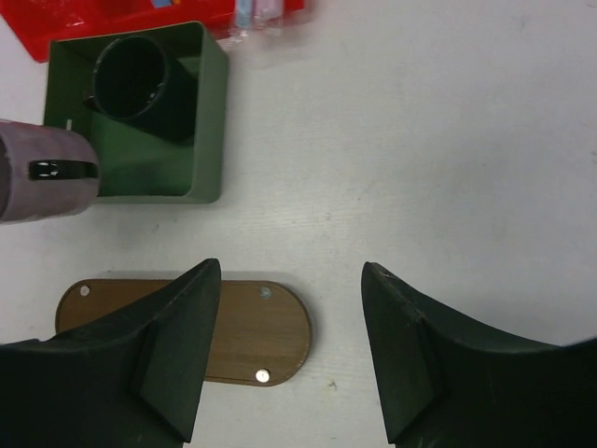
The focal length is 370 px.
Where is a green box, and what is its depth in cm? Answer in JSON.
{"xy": [145, 170], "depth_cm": 43.9}
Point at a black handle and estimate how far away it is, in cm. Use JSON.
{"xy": [42, 170], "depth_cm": 28.2}
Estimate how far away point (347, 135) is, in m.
0.377
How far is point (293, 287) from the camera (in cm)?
37.8
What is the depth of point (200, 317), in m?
0.117
